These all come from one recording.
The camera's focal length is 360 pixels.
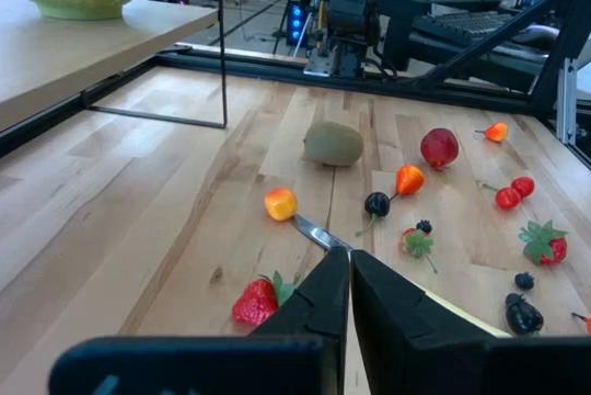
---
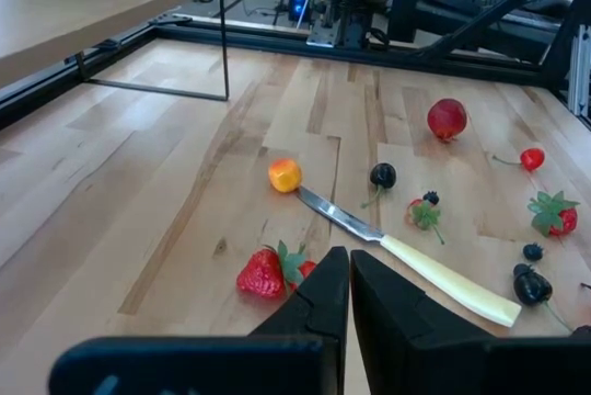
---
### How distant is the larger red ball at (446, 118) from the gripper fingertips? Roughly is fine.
37 cm

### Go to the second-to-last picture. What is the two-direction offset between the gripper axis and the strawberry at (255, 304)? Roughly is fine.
left: 5 cm, then down: 9 cm

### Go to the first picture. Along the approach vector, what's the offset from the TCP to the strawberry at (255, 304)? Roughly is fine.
10 cm

